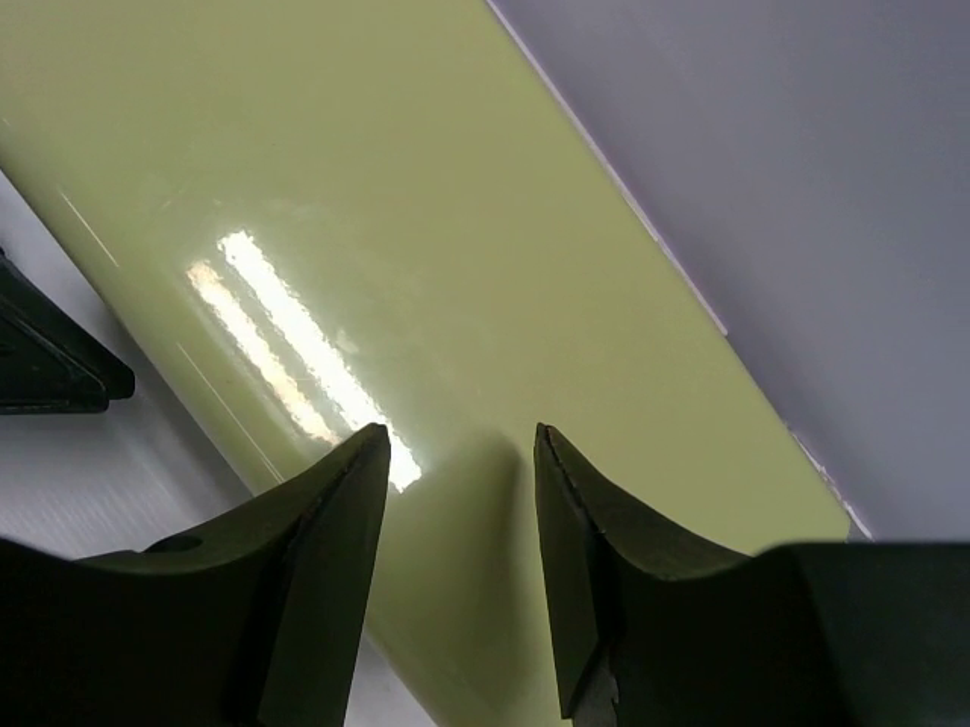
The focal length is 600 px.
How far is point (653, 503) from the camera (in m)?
0.176
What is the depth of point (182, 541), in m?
0.076
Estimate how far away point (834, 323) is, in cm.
40.2
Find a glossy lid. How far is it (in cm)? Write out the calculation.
Location: (453, 227)
Opposite edges: (204, 427), (587, 147)
Size in the image = √((587 − 204)² + (427 − 147)²) = 474 px
Real size ≈ 14.2 cm
Distance from the camera = focal length × real size ÷ size in the image = 600 × 14.2 ÷ 474 = 18.0 cm
